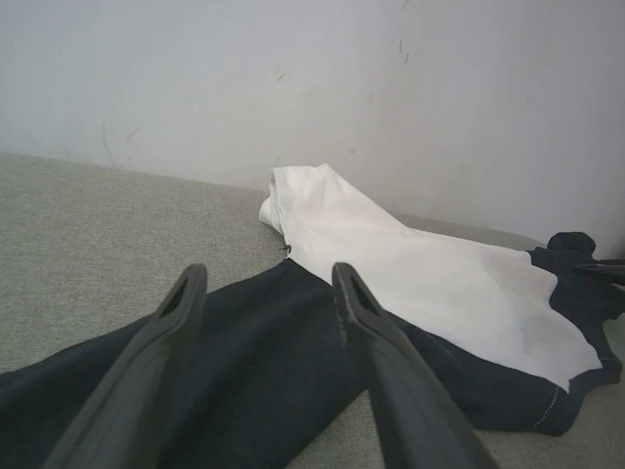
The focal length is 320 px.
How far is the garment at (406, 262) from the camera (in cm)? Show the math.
Actual span ~ 32.2 cm
Opposite edges: (266, 200), (588, 343)
Apparent span = sqrt((588 - 266)**2 + (343 - 200)**2) = 352 px
Distance from the camera = focal length * actual span / apparent span = 320 * 32.2 / 352 = 29.3 cm
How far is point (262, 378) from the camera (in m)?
0.18
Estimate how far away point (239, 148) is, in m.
0.52
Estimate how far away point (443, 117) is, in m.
0.54
